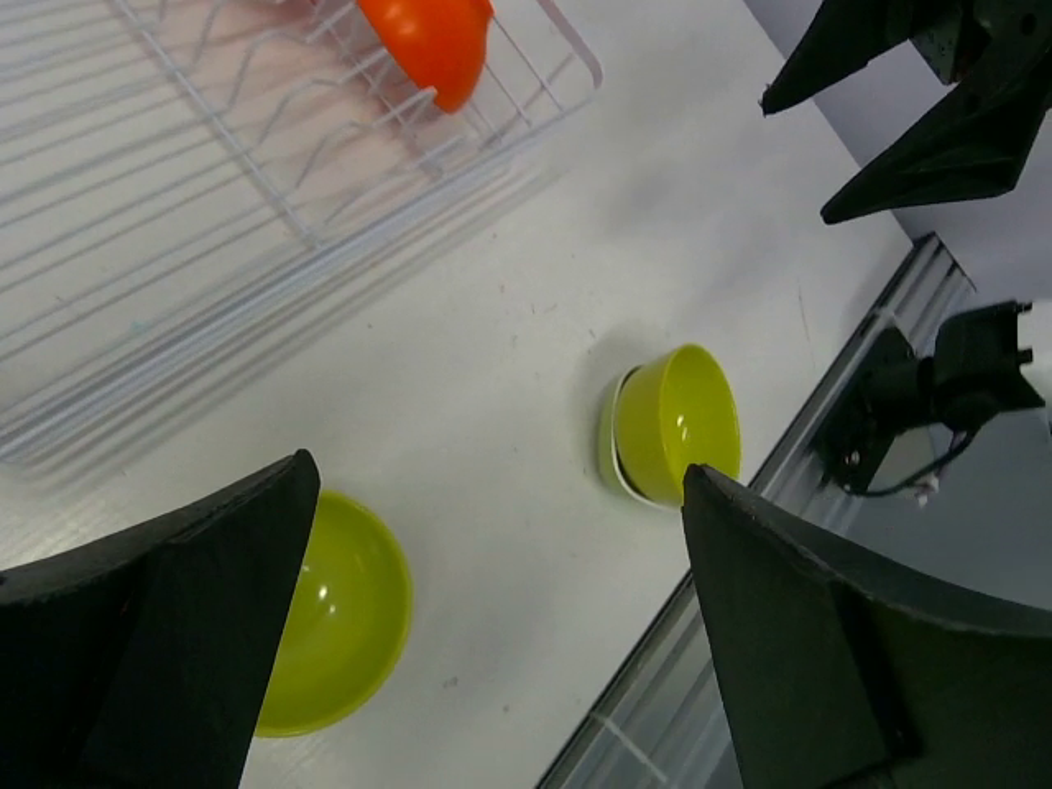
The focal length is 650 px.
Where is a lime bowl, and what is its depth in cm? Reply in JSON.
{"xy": [349, 617], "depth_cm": 34.3}
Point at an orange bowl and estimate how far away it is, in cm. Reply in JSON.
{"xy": [436, 36], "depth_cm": 36.7}
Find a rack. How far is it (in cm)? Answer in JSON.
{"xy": [221, 165], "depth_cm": 39.3}
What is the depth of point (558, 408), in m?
0.46
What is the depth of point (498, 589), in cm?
41.0
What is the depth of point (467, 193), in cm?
47.3
